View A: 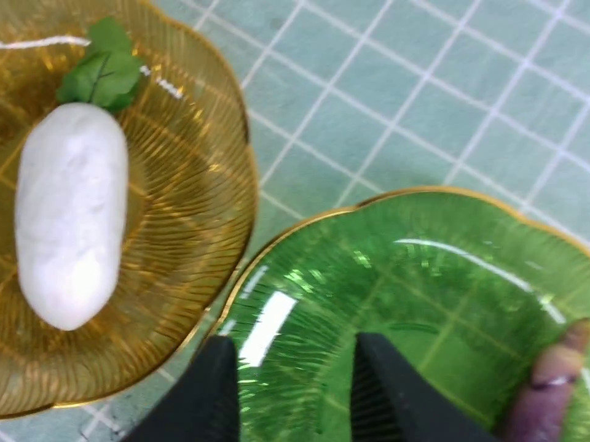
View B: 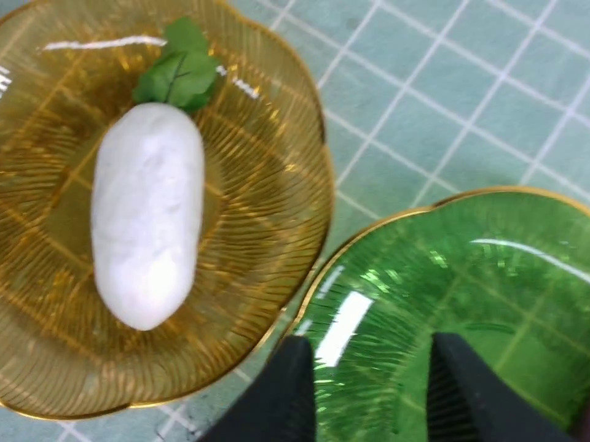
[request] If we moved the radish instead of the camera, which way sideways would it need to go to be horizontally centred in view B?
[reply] right
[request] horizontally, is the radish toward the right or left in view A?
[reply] left
